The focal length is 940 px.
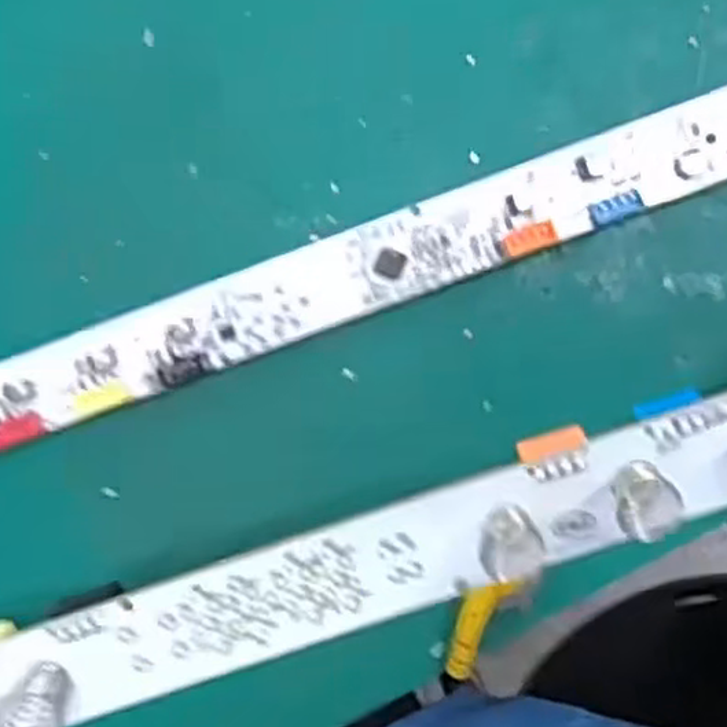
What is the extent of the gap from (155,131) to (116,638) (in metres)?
0.14

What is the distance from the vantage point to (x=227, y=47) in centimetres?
25.5

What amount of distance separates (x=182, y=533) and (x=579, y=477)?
13.3 cm

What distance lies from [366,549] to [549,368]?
0.09 m

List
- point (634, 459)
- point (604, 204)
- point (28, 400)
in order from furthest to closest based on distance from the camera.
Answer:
point (28, 400) → point (604, 204) → point (634, 459)

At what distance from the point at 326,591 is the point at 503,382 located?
8.7 centimetres

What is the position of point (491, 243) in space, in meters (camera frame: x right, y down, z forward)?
(0.033, -0.031, 0.235)

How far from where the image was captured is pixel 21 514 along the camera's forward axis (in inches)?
10.57

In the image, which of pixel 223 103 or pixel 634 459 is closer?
pixel 634 459

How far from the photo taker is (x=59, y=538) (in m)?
0.27

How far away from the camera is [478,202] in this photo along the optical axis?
0.23 metres

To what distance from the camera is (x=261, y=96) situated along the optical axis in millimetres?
255

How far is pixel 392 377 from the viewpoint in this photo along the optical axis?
251mm

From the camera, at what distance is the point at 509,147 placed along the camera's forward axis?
9.61 inches

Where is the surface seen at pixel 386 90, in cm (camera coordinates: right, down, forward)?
(0.6, -7.4, 24.8)

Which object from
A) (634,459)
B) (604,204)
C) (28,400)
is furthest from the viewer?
(28,400)

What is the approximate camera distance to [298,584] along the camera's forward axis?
7.13 inches

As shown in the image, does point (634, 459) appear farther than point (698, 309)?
No

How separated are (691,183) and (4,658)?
0.18 m

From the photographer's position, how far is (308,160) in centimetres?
25.3

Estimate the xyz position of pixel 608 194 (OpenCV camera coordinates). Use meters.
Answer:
(0.061, -0.042, 0.227)

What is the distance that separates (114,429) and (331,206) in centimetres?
8.4

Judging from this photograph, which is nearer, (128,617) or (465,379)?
(128,617)
